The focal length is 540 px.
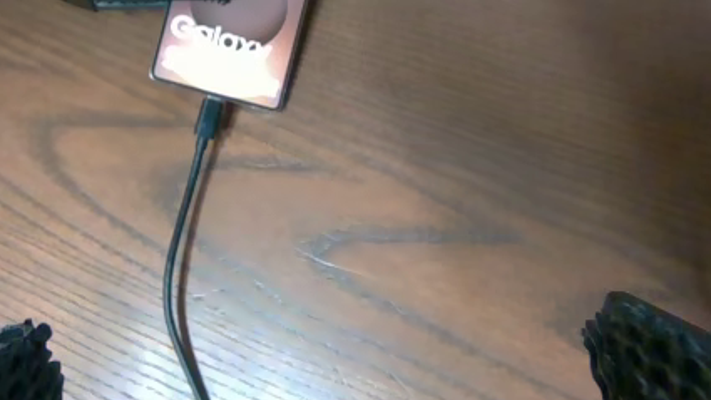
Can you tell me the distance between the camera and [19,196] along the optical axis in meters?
0.317

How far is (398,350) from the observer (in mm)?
295

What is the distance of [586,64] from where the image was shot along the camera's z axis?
0.316 m

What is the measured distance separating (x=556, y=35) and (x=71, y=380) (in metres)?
0.341

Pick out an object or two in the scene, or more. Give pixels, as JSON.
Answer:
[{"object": "cable", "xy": [169, 276]}]

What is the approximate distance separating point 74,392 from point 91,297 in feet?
0.172

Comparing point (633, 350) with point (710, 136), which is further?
point (710, 136)

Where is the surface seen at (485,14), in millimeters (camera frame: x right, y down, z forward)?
(77, -111, 324)

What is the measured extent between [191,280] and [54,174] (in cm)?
11.2

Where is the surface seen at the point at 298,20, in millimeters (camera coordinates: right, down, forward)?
(-34, -105, 310)

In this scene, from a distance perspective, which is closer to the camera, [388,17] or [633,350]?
[633,350]

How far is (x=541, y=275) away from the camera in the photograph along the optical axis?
298mm

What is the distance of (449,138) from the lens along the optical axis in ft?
1.024

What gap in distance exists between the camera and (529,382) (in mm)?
290

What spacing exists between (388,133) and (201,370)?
0.168 meters

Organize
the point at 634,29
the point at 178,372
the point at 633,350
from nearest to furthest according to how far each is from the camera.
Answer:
the point at 633,350 → the point at 178,372 → the point at 634,29

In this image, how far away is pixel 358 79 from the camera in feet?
1.050

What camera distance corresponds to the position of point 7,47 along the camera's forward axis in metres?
0.334
